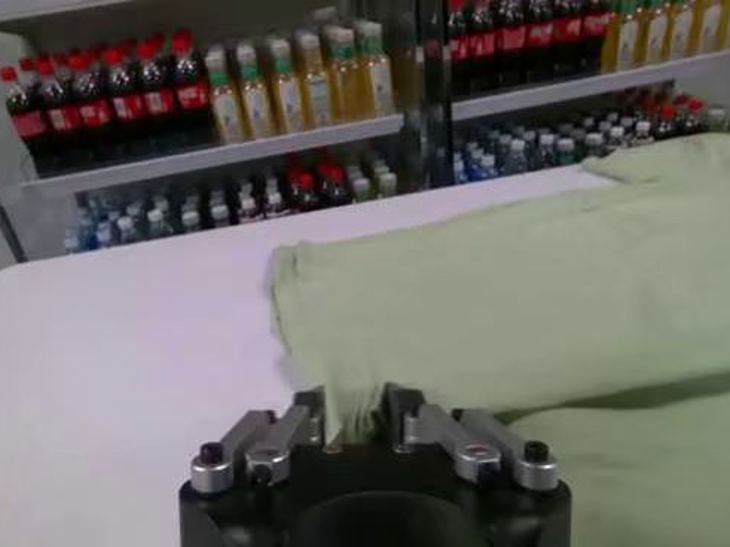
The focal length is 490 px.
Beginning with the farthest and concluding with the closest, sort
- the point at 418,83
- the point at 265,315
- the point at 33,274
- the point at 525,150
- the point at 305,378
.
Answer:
1. the point at 525,150
2. the point at 418,83
3. the point at 33,274
4. the point at 265,315
5. the point at 305,378

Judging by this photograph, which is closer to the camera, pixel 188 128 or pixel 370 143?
pixel 188 128

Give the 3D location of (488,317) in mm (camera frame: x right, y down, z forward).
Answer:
(80, 29, 327)

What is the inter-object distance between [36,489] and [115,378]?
0.08 metres

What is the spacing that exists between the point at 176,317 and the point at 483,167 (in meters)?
1.09

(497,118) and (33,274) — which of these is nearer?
(33,274)

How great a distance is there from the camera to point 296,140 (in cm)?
113.0

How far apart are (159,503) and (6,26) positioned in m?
1.43

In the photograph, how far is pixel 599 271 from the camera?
0.36 metres

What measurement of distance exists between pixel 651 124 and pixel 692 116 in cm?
10.3

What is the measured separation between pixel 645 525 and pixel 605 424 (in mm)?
54

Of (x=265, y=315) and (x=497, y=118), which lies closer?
(x=265, y=315)

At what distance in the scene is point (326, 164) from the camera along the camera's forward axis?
128.1 centimetres

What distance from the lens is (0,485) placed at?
0.23 metres

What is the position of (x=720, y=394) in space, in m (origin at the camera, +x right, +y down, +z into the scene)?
(0.181, 0.062, 0.260)

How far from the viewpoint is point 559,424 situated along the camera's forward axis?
267mm

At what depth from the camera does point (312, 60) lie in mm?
1096

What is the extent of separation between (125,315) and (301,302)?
0.14 m

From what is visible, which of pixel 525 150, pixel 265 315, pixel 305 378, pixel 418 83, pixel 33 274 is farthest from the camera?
pixel 525 150

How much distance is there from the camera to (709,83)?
5.034 ft

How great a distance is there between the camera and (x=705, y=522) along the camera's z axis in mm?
202

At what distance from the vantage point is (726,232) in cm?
39.3

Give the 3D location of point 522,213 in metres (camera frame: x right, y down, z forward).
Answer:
(0.137, -0.053, 0.438)
